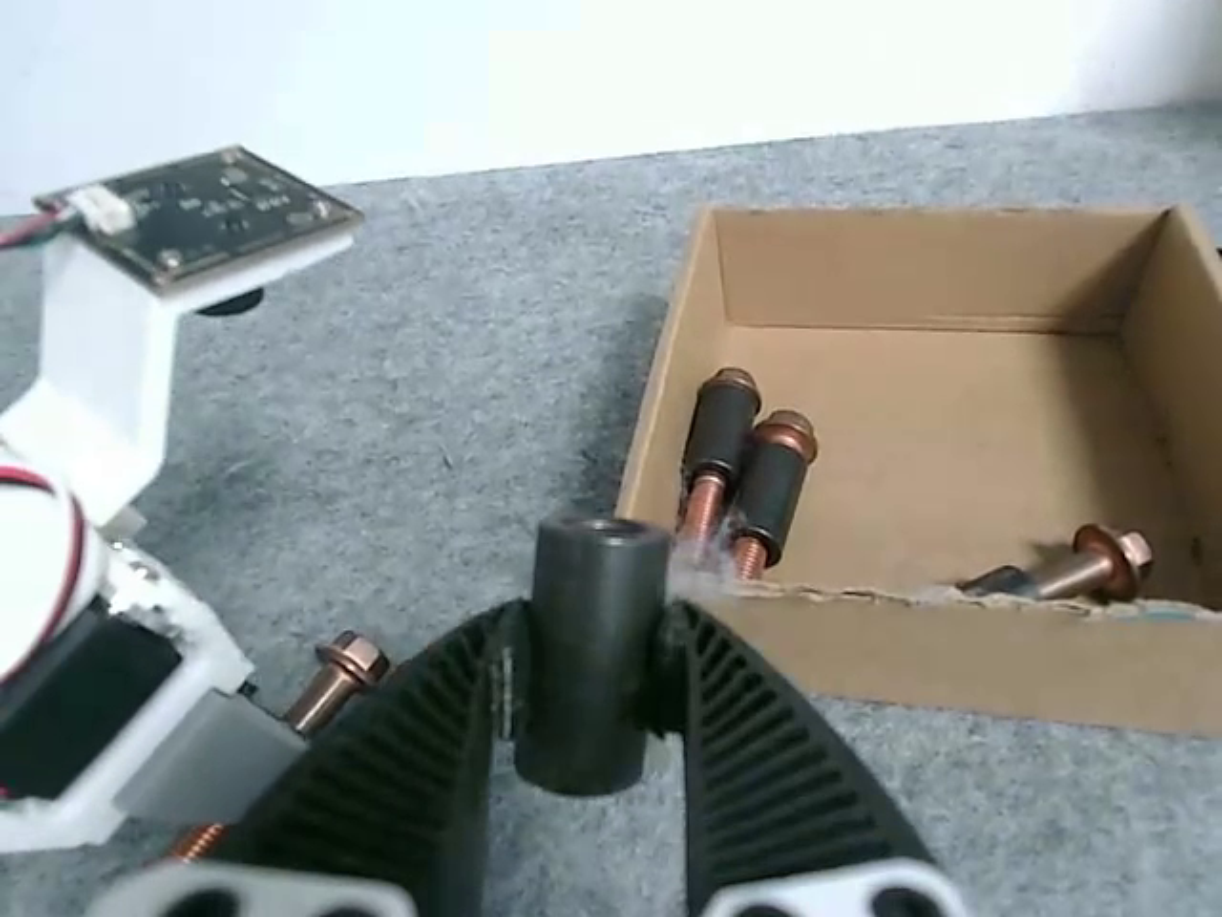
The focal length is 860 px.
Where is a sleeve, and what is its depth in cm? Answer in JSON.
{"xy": [583, 575], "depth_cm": 11.8}
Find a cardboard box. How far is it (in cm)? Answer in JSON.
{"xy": [917, 660], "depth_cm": 19.3}
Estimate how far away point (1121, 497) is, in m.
0.247
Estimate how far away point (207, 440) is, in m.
0.308
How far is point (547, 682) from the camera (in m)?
0.119
